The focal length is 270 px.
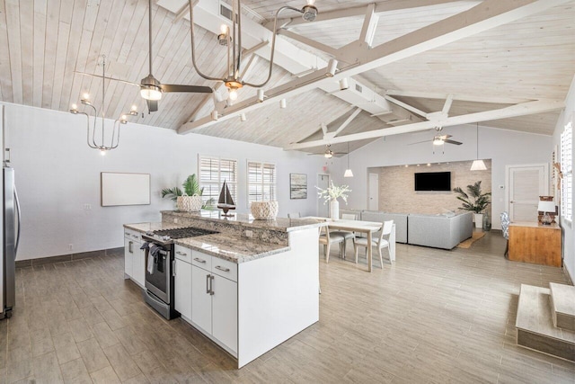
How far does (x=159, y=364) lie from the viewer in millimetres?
2141

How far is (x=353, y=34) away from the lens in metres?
3.93

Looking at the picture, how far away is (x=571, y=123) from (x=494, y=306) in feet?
8.90

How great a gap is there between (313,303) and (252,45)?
12.5ft

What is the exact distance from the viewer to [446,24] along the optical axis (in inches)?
102

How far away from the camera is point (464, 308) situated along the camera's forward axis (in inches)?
124

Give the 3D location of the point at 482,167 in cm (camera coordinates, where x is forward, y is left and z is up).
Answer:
(700, -514, 64)

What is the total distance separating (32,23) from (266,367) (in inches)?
195

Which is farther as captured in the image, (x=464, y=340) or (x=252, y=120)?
(x=252, y=120)

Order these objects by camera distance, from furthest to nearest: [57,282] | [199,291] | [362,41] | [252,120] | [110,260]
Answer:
1. [252,120]
2. [110,260]
3. [57,282]
4. [362,41]
5. [199,291]

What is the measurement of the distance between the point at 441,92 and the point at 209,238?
5.55 meters

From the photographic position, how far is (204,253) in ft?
7.88

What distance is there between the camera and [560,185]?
4.91 meters

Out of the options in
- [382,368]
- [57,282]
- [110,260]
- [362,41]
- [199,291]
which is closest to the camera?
[382,368]

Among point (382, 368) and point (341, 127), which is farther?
point (341, 127)

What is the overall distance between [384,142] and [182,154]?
771 cm

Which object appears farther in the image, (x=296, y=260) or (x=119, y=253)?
(x=119, y=253)

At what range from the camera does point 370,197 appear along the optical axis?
38.1 feet

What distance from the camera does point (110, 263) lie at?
512 cm

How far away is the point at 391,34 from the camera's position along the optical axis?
3.65m

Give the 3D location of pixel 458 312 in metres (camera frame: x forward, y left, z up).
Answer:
(3.05, -1.97, -1.39)

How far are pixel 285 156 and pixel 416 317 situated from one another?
7645 millimetres

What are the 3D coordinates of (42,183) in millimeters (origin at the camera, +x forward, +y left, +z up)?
(5035, 4651, 171)
